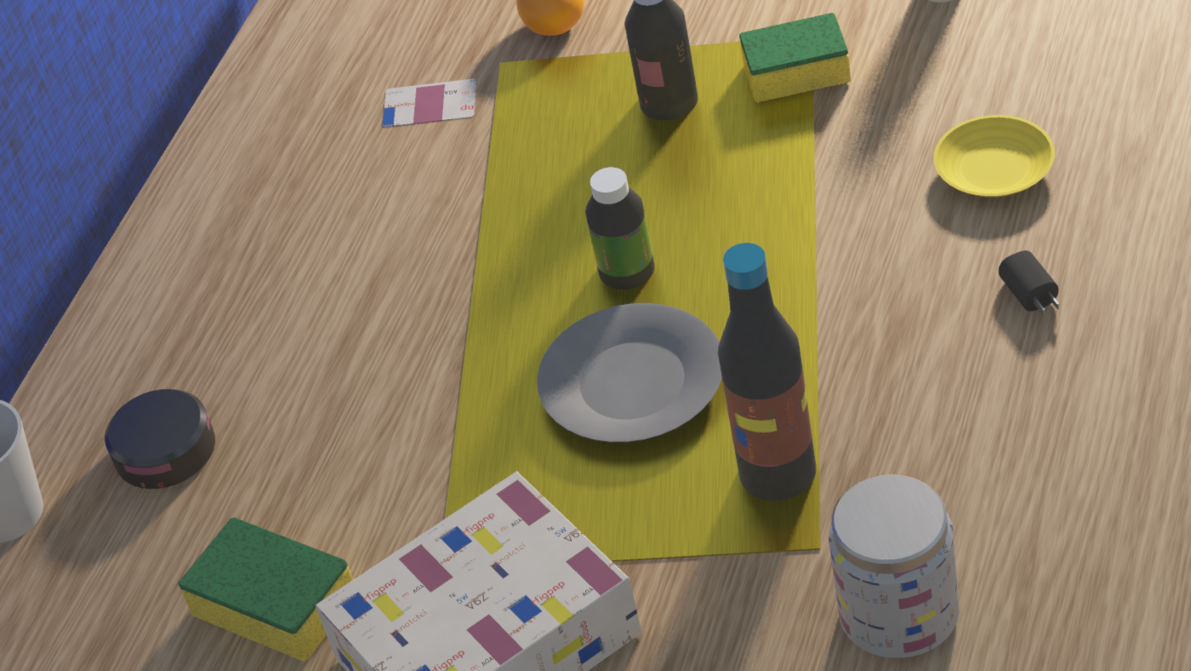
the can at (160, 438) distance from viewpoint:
1.97 m.
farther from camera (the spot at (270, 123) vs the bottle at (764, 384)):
The spot at (270, 123).
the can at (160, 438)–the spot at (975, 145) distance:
0.73 m.
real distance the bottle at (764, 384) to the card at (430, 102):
0.62 m.
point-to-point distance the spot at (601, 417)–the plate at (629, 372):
0.05 m.
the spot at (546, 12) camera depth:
2.27 m.
